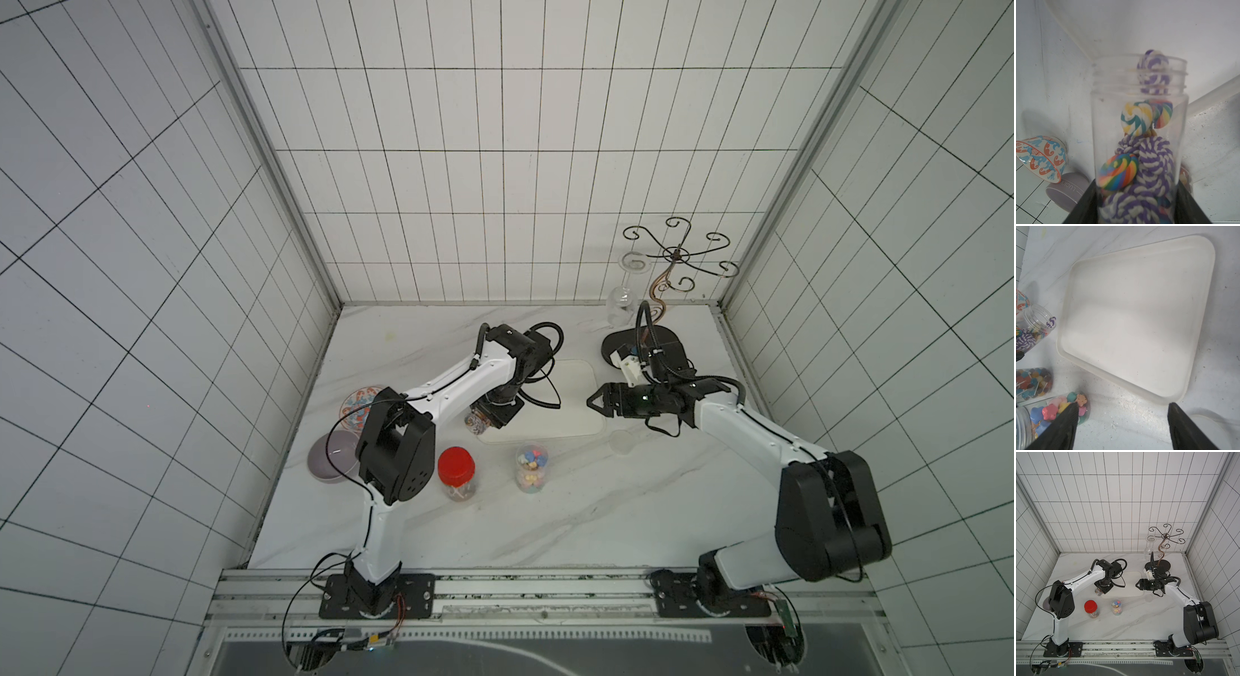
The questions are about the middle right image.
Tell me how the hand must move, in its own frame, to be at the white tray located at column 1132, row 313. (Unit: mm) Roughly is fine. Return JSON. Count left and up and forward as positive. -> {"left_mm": -16, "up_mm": 26, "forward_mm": 152}
